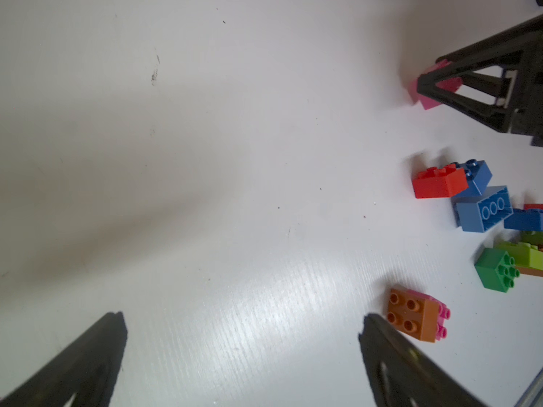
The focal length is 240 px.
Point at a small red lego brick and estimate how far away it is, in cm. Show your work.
Position in the image: (437, 183)
Opposite edges: (437, 167), (442, 197)
Size in pixels = sqrt((442 - 437)^2 + (197 - 167)^2) = 30 px
Real size ≈ 2.8 cm
Depth = focal length * real size / size in pixels = 240 * 2.8 / 30 = 22.4 cm
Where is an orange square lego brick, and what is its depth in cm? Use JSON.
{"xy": [413, 312], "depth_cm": 21.6}
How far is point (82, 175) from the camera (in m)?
0.149
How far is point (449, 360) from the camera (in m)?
0.255
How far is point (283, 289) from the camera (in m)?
0.192
